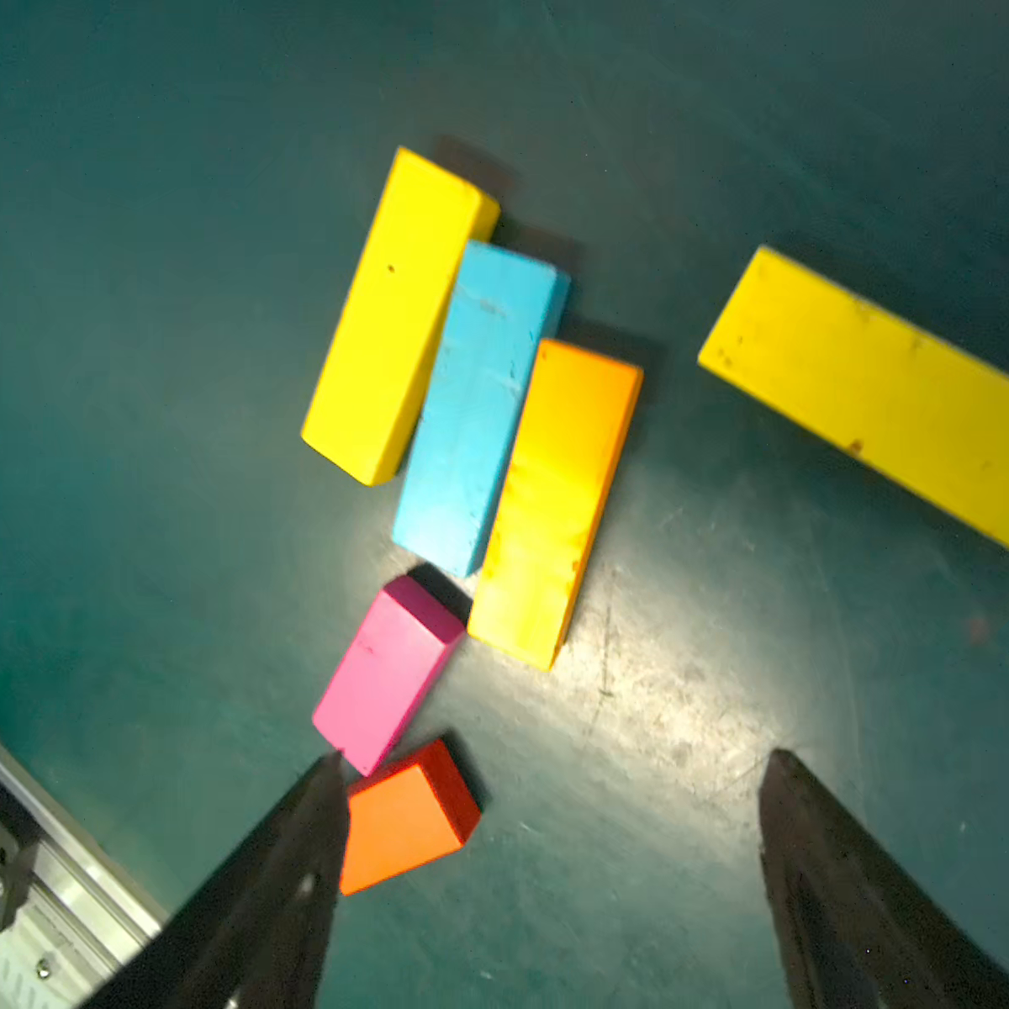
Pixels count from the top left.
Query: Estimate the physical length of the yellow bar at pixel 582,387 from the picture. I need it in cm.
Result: 8.4 centimetres
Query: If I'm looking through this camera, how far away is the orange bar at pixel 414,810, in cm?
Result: 19.0 centimetres
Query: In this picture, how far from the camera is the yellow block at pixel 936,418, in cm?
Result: 12.9 centimetres
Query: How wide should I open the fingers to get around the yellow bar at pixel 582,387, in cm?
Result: 2.9 centimetres
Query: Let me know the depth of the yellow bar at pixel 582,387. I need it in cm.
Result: 15.2 centimetres
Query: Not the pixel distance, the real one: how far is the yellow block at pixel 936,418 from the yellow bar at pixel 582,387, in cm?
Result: 8.3 centimetres
